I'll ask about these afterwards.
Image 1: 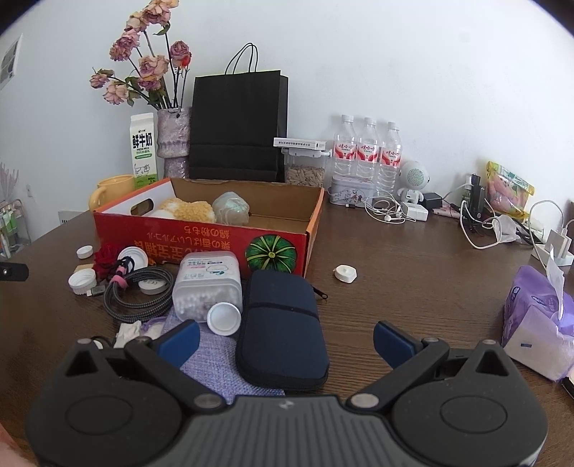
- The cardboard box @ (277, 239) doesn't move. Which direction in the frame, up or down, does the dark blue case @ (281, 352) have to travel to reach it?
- up
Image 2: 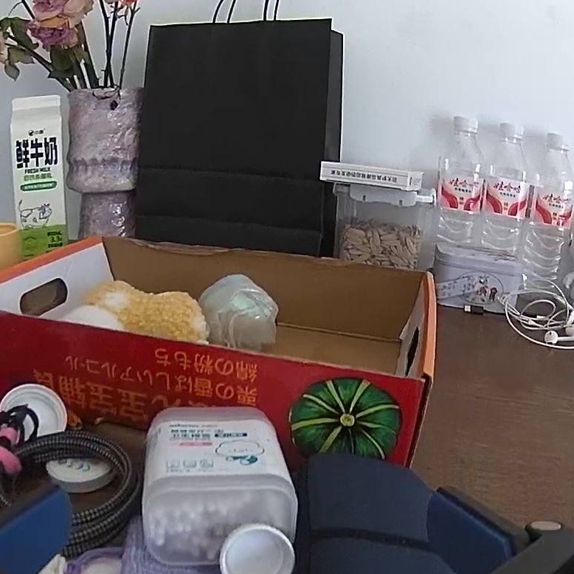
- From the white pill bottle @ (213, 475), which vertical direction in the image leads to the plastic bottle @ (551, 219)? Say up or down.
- up
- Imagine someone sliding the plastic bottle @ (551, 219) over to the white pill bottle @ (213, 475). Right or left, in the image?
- left
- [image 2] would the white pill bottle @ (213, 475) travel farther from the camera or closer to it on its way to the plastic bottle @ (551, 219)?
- farther
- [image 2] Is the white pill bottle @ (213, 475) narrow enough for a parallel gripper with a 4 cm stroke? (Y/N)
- N
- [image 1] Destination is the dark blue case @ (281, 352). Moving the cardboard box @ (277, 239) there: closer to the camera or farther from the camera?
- closer
